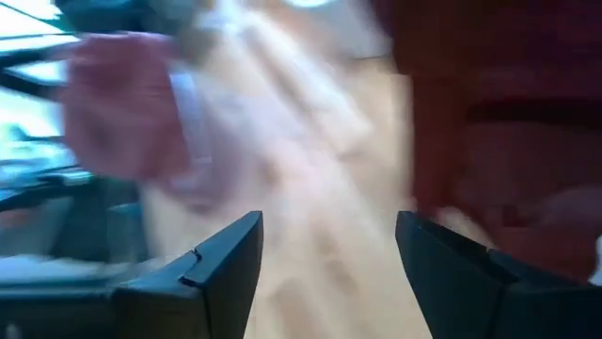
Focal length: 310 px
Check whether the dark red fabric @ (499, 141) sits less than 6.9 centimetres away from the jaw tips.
no
